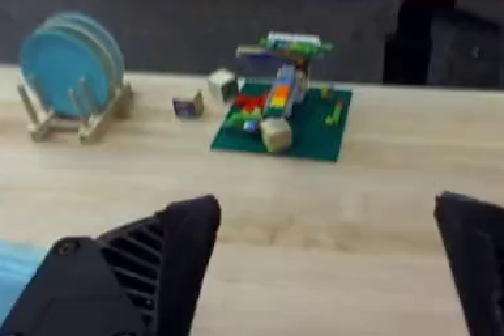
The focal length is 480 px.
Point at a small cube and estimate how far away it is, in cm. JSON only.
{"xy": [276, 132], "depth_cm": 56.7}
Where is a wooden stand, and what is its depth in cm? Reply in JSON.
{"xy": [88, 124], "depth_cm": 60.7}
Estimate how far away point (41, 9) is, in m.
3.035
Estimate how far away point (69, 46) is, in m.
0.576
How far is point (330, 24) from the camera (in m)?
2.834
